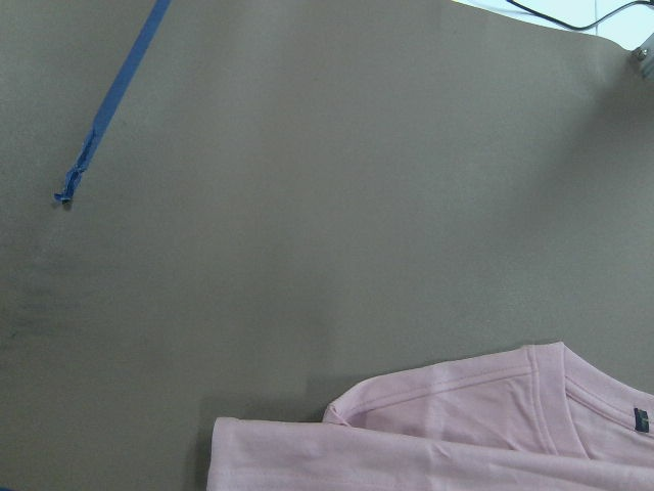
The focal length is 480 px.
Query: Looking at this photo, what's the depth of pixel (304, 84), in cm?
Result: Roughly 33.2 cm from the viewpoint.
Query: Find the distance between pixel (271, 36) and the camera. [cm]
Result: Estimated at 34.4 cm.
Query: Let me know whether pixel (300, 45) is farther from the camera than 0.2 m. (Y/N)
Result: Y.
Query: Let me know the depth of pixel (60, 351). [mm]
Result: I'd say 245 mm.
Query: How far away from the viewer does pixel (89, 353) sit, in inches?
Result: 9.7 in from the camera.
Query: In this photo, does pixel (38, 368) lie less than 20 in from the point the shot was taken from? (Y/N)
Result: Y.
